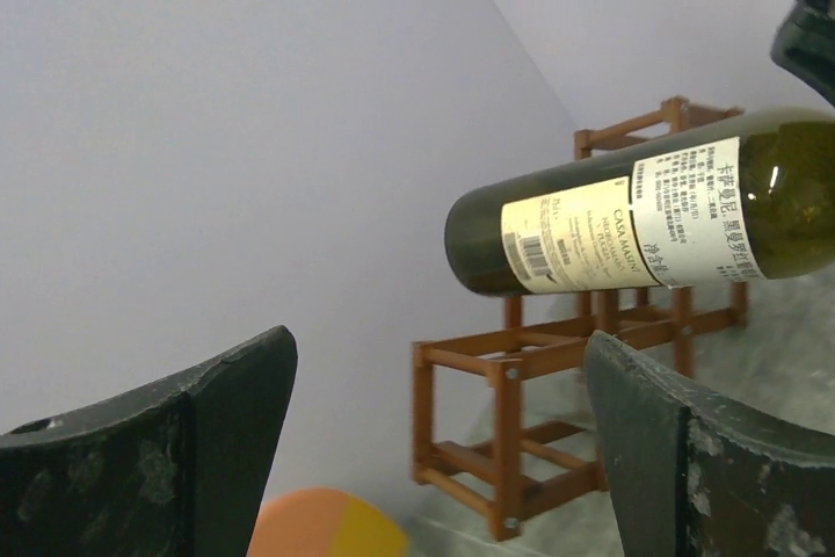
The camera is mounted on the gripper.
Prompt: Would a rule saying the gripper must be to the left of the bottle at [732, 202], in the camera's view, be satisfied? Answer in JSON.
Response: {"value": "yes"}

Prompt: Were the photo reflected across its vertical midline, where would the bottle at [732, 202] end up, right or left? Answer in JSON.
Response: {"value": "left"}

